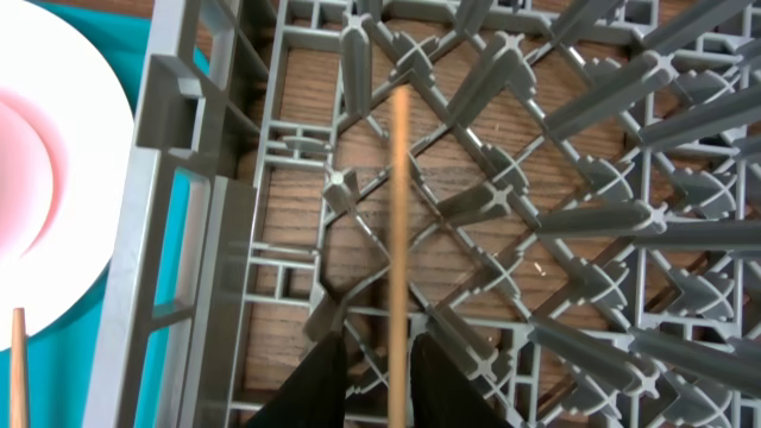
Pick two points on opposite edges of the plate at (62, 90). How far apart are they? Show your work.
Actual size: about 14.6 cm
Opposite edges: (66, 24), (66, 310)
Size in pixels = 310 - 24 = 286 px
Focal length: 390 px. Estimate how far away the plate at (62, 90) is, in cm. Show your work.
Distance from the camera = focal length * actual size / size in pixels = 390 * 14.6 / 286 = 19.9 cm
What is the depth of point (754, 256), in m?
0.20
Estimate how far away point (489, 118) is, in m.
0.22
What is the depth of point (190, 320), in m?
0.15
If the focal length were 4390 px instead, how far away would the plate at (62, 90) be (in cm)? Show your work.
Distance from the camera = focal length * actual size / size in pixels = 4390 * 14.6 / 286 = 224.1 cm
